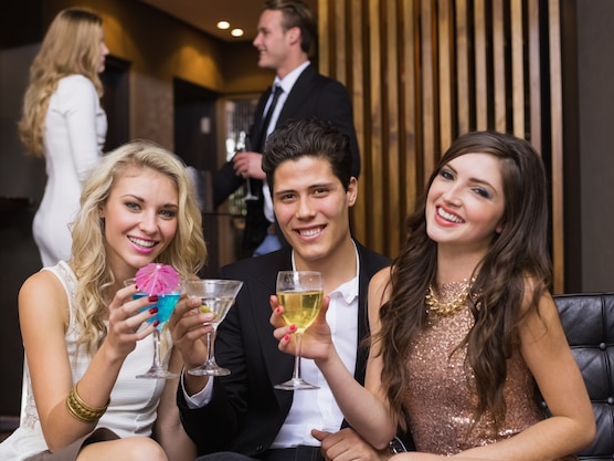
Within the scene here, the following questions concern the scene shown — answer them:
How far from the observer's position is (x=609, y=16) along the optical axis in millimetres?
3961

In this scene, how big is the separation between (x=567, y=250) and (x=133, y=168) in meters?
2.97

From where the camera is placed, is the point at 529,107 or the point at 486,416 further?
the point at 529,107

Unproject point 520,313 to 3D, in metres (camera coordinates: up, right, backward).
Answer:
(-0.20, 0.52, -2.03)

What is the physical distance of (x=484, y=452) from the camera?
6.35 ft

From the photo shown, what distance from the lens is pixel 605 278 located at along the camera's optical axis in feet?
13.2

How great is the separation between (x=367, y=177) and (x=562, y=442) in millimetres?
3038

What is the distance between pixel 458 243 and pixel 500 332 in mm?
276

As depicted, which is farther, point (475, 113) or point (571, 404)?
point (475, 113)

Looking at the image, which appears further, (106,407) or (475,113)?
(475,113)

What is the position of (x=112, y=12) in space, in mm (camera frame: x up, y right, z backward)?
(1965, -1760, -7487)

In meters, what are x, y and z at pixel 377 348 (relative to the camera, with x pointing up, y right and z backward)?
(-0.31, 0.19, -2.20)

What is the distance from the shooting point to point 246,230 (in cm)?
430

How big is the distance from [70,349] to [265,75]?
306 inches

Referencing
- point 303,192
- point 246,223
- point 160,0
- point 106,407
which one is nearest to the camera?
point 106,407

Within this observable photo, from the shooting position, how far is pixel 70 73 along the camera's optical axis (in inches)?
157

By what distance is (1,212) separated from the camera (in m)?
5.65

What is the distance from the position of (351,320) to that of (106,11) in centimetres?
576

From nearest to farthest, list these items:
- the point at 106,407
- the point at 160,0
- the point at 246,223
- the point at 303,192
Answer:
the point at 106,407
the point at 303,192
the point at 246,223
the point at 160,0

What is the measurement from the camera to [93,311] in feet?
7.21

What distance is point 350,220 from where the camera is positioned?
4958mm

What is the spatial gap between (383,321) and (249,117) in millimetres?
7894

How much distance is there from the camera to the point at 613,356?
7.72ft
